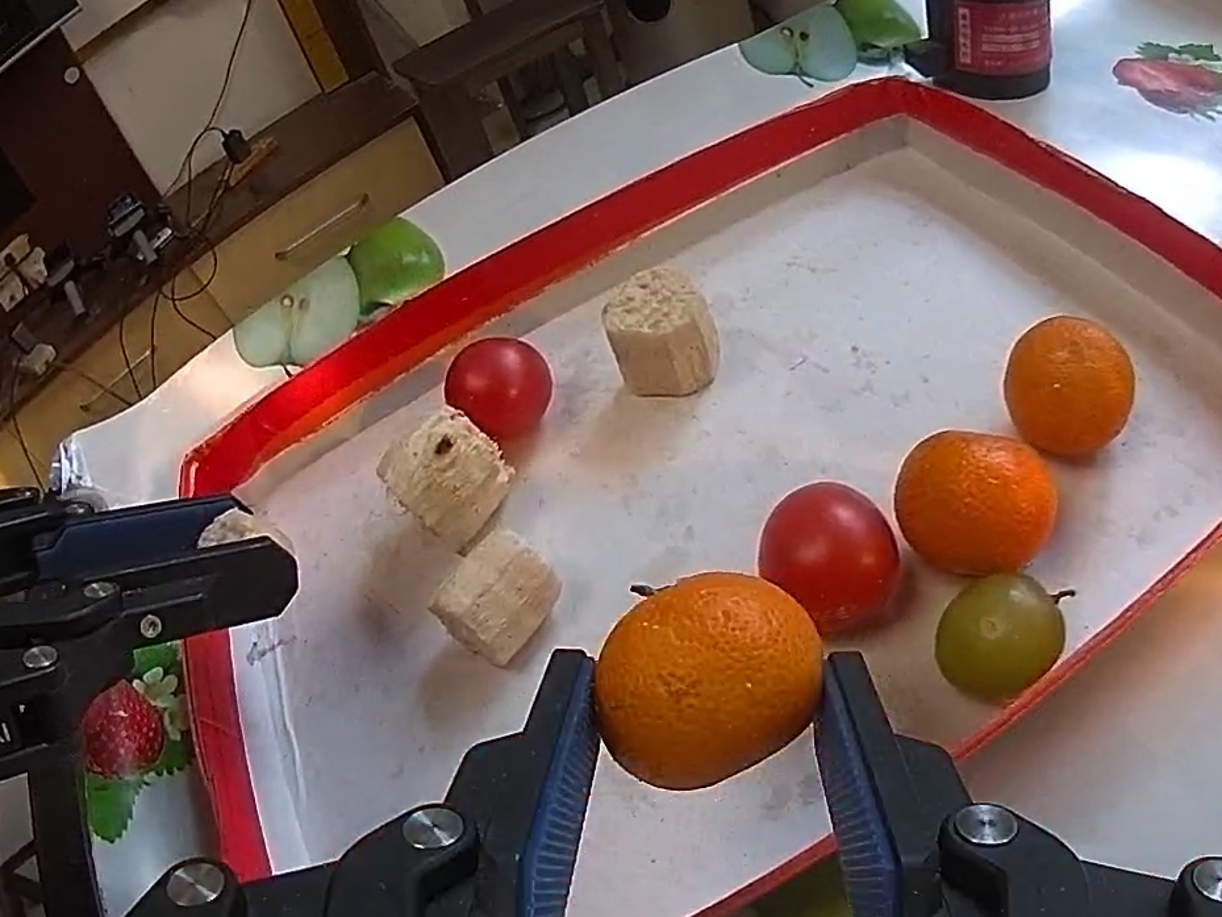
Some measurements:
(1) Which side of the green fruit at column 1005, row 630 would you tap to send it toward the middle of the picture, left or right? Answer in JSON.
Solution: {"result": "right"}
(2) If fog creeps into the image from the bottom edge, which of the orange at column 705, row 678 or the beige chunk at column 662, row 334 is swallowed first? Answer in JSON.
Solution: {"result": "the orange"}
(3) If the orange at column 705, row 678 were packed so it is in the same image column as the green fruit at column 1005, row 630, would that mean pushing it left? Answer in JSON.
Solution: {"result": "no"}
